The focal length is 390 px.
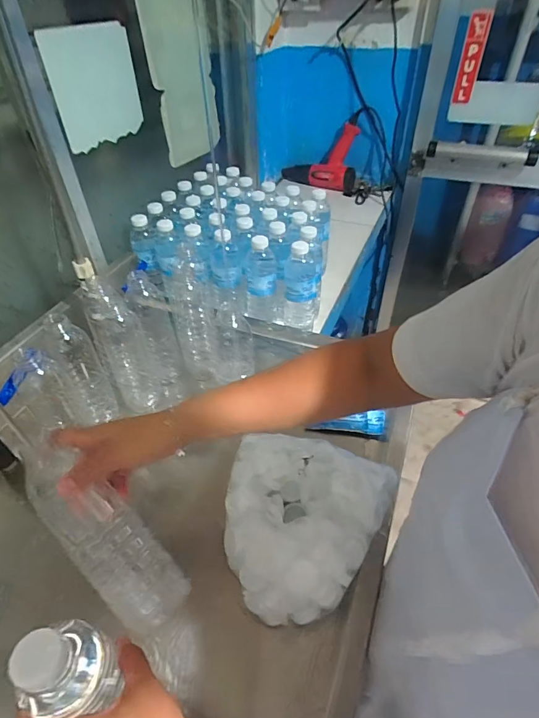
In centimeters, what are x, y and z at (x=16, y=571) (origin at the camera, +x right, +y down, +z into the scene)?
(-31.6, 26.6, 49.4)

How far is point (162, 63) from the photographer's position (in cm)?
82.4

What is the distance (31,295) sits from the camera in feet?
2.421

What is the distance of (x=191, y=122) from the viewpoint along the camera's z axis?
0.952 meters

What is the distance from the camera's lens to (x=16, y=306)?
728 mm

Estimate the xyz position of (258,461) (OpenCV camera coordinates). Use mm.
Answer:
(-14, 138, 529)

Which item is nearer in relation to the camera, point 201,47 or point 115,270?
point 115,270

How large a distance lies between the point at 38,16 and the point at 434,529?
1.141 metres

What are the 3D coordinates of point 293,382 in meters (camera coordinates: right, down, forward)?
(0.026, 0.025, 0.416)

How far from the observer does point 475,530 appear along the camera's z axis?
247 mm

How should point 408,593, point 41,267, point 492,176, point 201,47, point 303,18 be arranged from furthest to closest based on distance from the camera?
point 492,176 > point 303,18 > point 201,47 > point 41,267 > point 408,593

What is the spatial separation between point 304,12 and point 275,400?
1206 mm

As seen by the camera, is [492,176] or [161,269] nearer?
[161,269]

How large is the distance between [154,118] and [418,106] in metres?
0.813

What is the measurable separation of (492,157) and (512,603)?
4.293 ft

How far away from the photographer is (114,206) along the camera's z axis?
2.591 ft

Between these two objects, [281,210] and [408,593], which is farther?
[281,210]

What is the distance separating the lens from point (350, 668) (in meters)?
0.414

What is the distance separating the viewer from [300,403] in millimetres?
415

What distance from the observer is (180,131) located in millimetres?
929

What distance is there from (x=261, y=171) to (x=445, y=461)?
125.3 centimetres

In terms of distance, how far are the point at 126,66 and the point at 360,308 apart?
119.2 cm

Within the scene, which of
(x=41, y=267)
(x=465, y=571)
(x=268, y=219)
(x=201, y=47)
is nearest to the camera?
(x=465, y=571)
